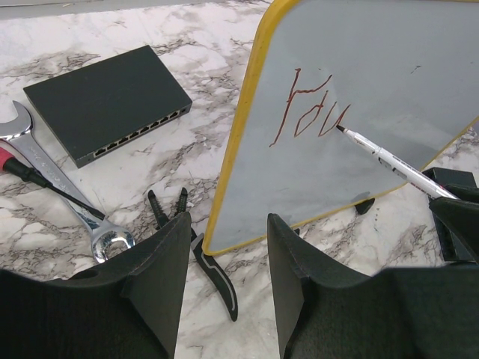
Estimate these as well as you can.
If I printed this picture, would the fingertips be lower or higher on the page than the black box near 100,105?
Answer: lower
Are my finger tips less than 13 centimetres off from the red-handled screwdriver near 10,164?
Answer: no
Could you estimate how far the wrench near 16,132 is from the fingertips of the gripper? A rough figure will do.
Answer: 30 centimetres
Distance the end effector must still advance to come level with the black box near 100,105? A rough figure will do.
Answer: 21 centimetres
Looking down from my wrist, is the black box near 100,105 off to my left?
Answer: yes
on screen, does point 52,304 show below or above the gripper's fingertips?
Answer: below
